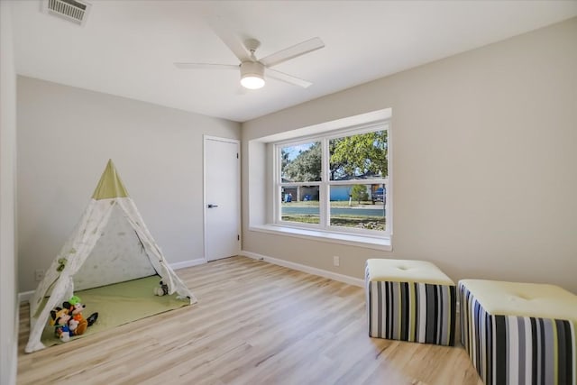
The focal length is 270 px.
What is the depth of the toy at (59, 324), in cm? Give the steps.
Edges: (60, 307), (61, 341)
Real size ≈ 28.3 cm
Size in the image = √((61 - 60)² + (341 - 307)²) = 34 px
Depth = focal length · real size / size in the image = 270 · 28.3 / 34 = 224.7 cm
